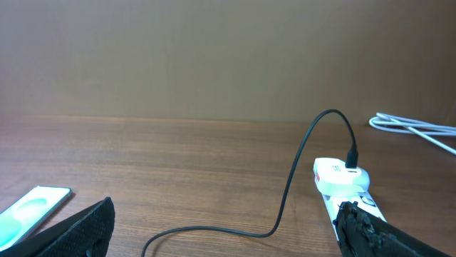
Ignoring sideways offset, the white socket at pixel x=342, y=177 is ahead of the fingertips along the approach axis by 19.8 cm.
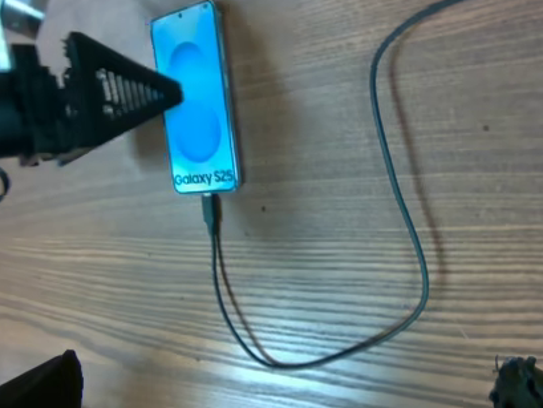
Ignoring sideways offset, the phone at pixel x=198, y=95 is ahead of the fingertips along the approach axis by 28.0 cm.
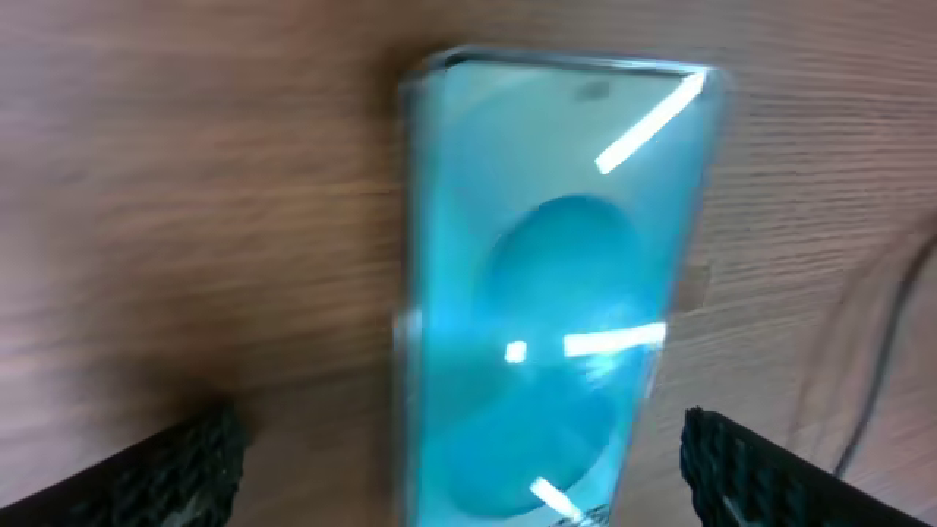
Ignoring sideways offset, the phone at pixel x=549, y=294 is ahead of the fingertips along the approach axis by 2.4 cm.
